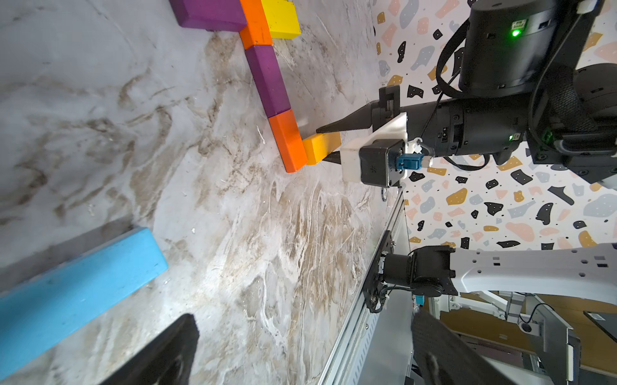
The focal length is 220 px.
Question: Must the end effector translate rightward to align with the long blue block near (76, 290)? Write 1 for yes and 0 for no.
Answer: 0

Question: Approach-axis distance from fingertips to the long blue block near (76, 290), please. Tell me briefly.
Answer: 0.013 meters along the approach axis.

Question: What's the image-vertical offset of the long blue block near (76, 290) from the gripper's line in the wrist camera? Tell me briefly.
Answer: Roughly 0.004 meters up.

